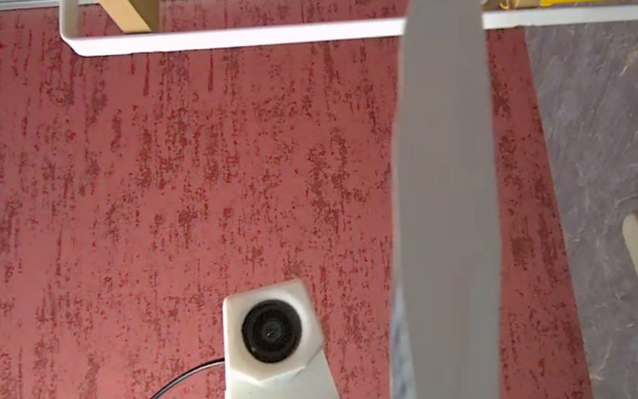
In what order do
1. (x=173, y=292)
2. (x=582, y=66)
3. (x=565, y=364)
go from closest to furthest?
1. (x=582, y=66)
2. (x=565, y=364)
3. (x=173, y=292)

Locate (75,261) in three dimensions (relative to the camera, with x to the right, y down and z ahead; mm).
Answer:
(-301, 74, 739)

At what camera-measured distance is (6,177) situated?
77.7 centimetres

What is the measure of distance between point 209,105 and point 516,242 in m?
0.46

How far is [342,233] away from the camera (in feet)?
2.32

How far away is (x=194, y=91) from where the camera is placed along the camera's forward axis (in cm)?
78.2

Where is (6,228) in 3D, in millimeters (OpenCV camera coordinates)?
(-390, 35, 759)

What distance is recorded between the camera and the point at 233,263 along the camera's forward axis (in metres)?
0.71

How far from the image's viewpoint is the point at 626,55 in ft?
1.39

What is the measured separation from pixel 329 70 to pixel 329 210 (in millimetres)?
194

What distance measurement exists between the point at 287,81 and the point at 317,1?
0.425 feet

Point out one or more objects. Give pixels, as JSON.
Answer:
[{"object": "bag", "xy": [448, 226]}]

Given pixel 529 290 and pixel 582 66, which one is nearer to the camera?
pixel 582 66

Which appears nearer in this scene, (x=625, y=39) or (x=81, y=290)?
(x=625, y=39)

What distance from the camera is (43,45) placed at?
0.82m

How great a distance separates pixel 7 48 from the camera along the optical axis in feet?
2.71

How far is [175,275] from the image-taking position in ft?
2.36

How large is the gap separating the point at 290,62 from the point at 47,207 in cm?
36.4
